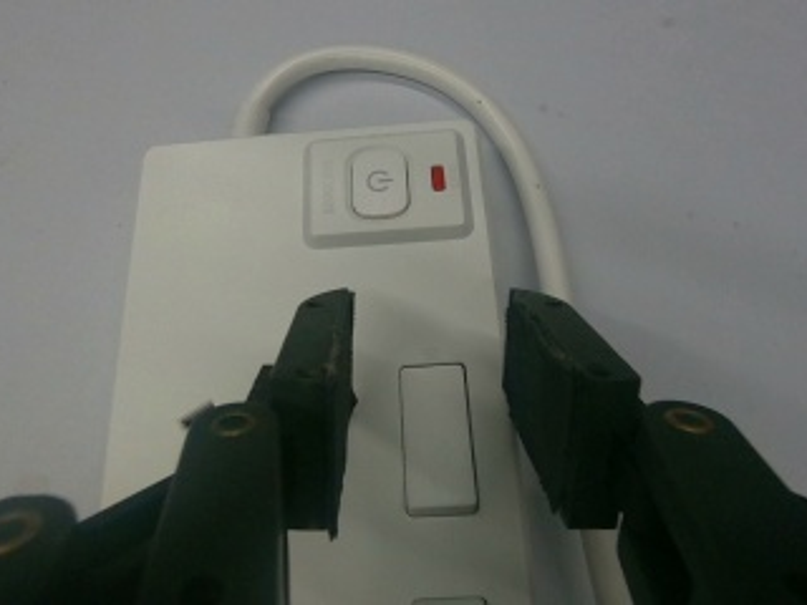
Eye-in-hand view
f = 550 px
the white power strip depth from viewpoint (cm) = 13
